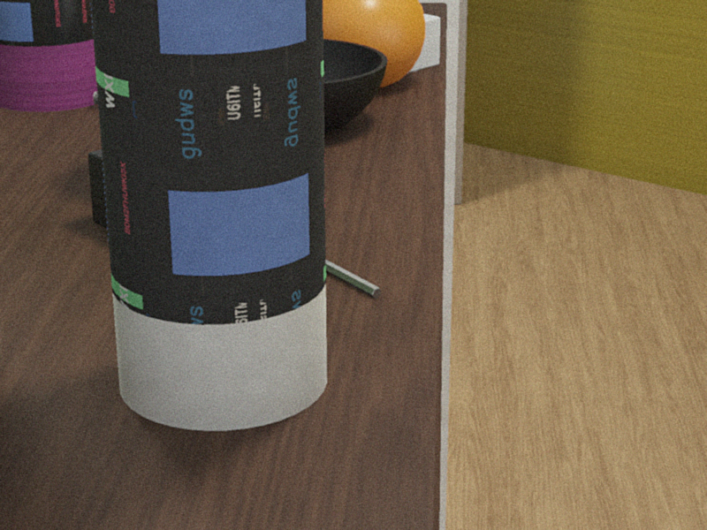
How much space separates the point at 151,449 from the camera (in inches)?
18.32

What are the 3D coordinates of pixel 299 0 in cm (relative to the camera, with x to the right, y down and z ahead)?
(-1.7, -8.3, 43.6)

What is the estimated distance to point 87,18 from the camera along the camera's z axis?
83.5 cm

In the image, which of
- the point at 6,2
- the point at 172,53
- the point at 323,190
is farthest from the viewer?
the point at 6,2

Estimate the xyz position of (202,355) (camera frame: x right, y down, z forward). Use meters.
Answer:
(-0.050, 0.030, 0.466)

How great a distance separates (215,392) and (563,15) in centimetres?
318.3

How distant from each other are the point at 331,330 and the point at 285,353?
7.7 cm

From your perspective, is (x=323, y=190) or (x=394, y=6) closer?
(x=323, y=190)

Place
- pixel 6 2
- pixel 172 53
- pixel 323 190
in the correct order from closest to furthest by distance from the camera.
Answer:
pixel 172 53
pixel 323 190
pixel 6 2

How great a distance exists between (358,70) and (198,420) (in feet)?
1.29

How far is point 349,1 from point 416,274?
29.1 centimetres

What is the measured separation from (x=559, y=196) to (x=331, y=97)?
2.72 m

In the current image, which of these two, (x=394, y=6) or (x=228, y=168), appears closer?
(x=228, y=168)

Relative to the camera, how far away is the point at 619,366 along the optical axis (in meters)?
2.56

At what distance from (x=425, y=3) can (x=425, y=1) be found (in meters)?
0.03

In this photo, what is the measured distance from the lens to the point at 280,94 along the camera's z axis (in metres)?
0.44

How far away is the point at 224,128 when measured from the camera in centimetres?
43.7

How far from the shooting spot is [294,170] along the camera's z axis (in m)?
0.46

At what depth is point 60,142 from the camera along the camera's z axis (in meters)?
0.78

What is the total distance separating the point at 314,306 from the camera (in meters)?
0.48

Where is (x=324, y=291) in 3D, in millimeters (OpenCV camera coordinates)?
(-10, 10, 493)

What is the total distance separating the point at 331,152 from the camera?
0.77 metres
